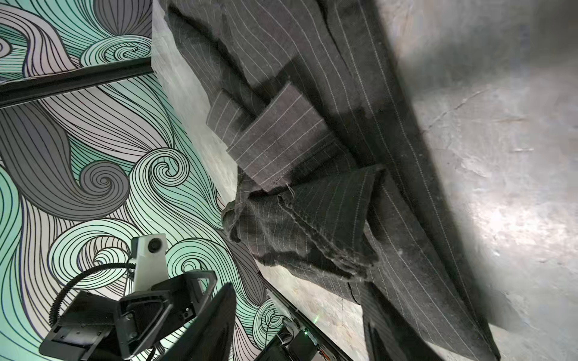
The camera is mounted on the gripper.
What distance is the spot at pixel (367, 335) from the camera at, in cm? I'd say 8.5 centimeters.
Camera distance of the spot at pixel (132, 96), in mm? 568 millimeters, roughly.
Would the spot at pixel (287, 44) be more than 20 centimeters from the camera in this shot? Nope.
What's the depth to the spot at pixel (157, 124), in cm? 60.4 centimeters, roughly.
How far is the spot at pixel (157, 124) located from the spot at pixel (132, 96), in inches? Close to 3.5 inches.
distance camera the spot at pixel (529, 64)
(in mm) About 81 millimeters from the camera.
